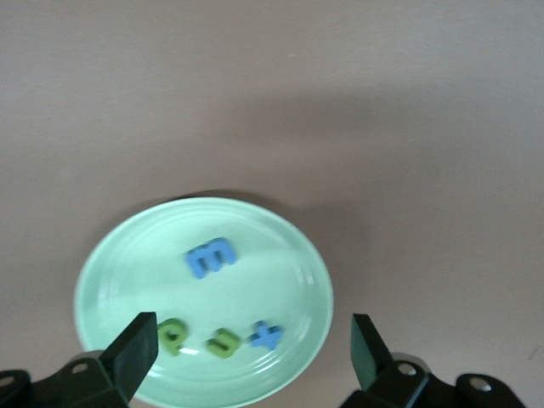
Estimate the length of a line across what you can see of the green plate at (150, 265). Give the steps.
Real size ≈ 19.8 cm
Opposite edges: (75, 303), (331, 303)
Apparent size = 331 - 75 = 256 px
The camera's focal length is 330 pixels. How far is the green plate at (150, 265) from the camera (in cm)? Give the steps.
Distance = focal length × real size / apparent size = 330 × 19.8 / 256 = 25.5 cm
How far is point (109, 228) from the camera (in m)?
0.26
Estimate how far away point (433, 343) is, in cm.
34.1
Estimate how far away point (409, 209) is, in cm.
28.9
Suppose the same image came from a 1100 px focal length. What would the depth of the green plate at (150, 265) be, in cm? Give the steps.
Distance = focal length × real size / apparent size = 1100 × 19.8 / 256 = 85.1 cm
